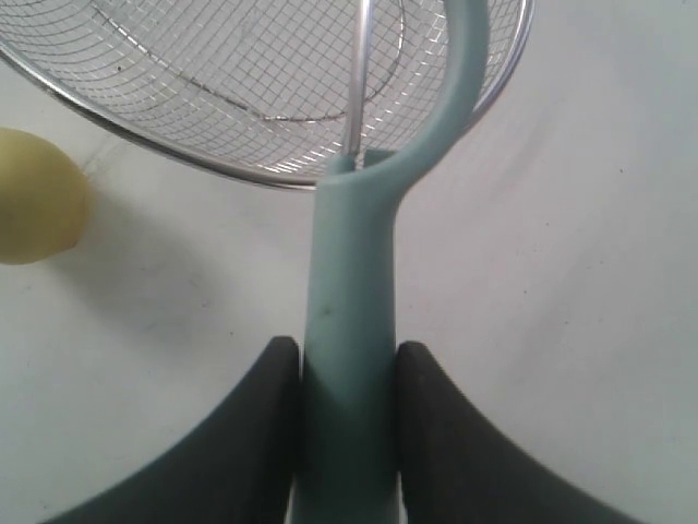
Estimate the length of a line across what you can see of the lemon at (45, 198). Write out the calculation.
Physical size ≈ 5.1 cm
Endpoints: (45, 140), (45, 257)
Apparent size = 257 - 140 = 117 px
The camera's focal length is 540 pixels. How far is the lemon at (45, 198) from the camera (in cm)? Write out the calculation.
Distance from the camera = focal length * physical size / apparent size = 540 * 5.1 / 117 = 23.5 cm
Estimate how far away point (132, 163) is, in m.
0.275
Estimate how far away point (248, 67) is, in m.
0.280
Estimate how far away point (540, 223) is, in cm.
28.4
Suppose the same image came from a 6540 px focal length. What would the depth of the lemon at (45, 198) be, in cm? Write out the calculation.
Distance from the camera = focal length * physical size / apparent size = 6540 * 5.1 / 117 = 285.1 cm
